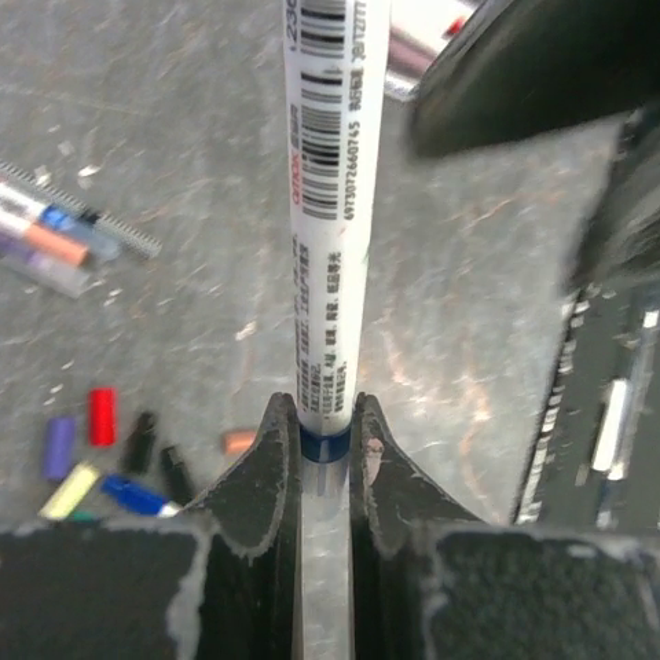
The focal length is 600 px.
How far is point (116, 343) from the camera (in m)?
0.330
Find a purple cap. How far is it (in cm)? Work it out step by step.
Pixel: (62, 425)
Edge pixels: (56, 480), (62, 417)
Size in the image = sqrt((62 - 56)^2 + (480 - 417)^2) = 63 px
Real size ≈ 3.2 cm
Depth = focal length * real size / size in the image = 600 * 3.2 / 63 = 30.5 cm
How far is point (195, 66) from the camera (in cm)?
37.1
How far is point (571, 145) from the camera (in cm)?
46.2
